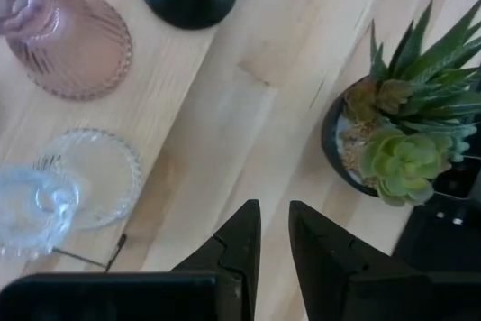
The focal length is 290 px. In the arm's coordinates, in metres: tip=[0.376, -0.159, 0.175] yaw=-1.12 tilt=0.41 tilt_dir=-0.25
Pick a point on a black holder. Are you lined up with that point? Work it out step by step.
Black holder: at (191, 13)
Going straight down, the gripper lands at: (209, 174)
Error right in the picture ~ -0.021 m
Error up in the picture ~ 0.127 m
Picture right, in the arm's axes = (cos(yaw), sin(yaw)) = (cos(-1.12), sin(-1.12)) = (0.436, -0.900)
Picture up, in the arm's axes = (-sin(yaw), cos(yaw)) = (0.900, 0.436)
Move = error right * picture right + error up * picture up = -0.021 * (0.436, -0.900) + 0.127 * (0.900, 0.436) = (0.105, 0.074) m
New position = tip + move = (0.376, -0.159) + (0.105, 0.074) = (0.481, -0.085) m
Length of the move = sqrt(0.105**2 + 0.074**2) = 0.128 m
Lined up (within 0.02 m)? 0.128 >= 0.02, so no
